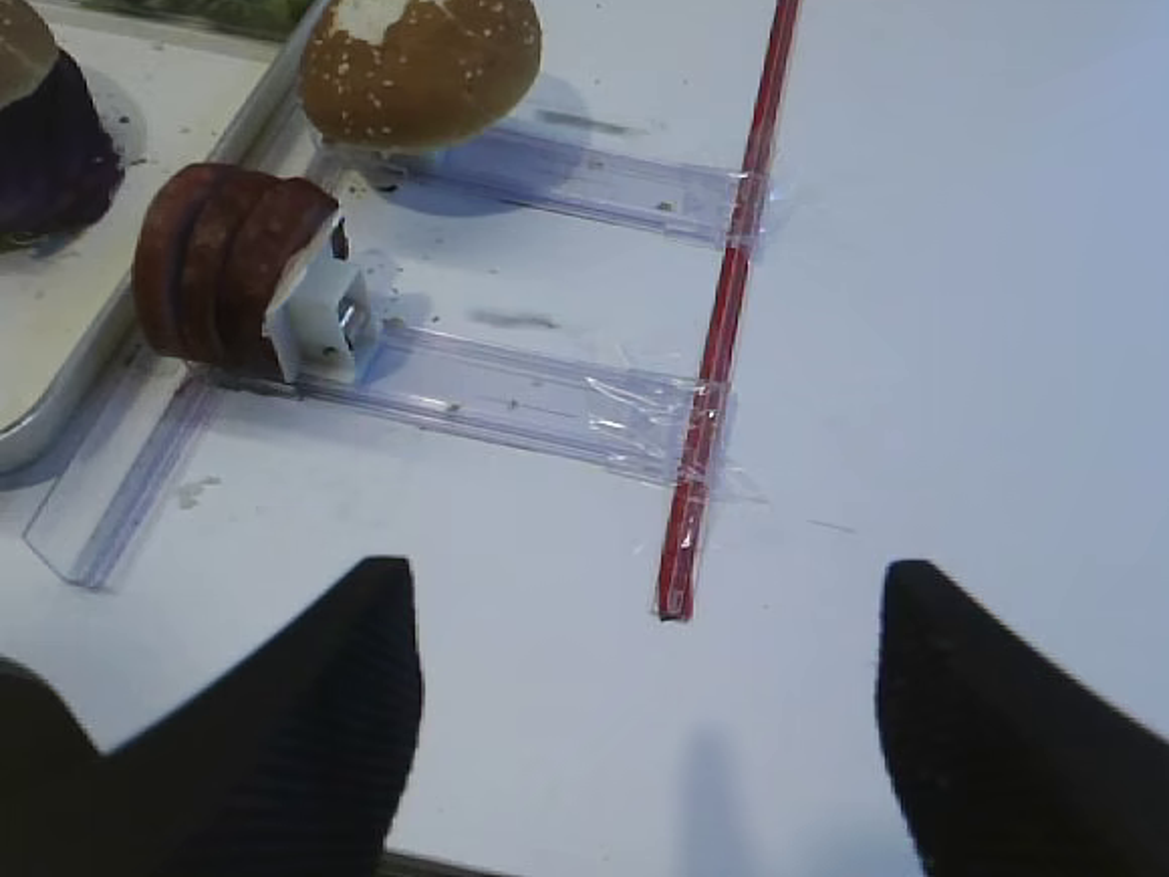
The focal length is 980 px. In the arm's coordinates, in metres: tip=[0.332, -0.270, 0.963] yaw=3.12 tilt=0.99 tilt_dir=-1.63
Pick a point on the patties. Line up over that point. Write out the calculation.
Patties: pixel (224, 273)
Spot straight below the gripper: (605, 862)
Offset right in the picture ≈ -0.117 m
Offset up in the picture ≈ 0.148 m
Picture right, in the arm's axes = (cos(yaw), sin(yaw)) = (cos(3.12), sin(3.12)) = (-1.000, 0.022)
Picture up, in the arm's axes = (-sin(yaw), cos(yaw)) = (-0.022, -1.000)
Move = offset right × picture right + offset up × picture up = -0.117 × (-1.000, 0.022) + 0.148 × (-0.022, -1.000) = (0.114, -0.151) m
New position = tip + move = (0.332, -0.270) + (0.114, -0.151) = (0.446, -0.421) m
Length of the move = √(0.114² + (-0.151)²) = 0.189 m
Already lined up (within 0.02 m)? 0.189 ≥ 0.02, so no
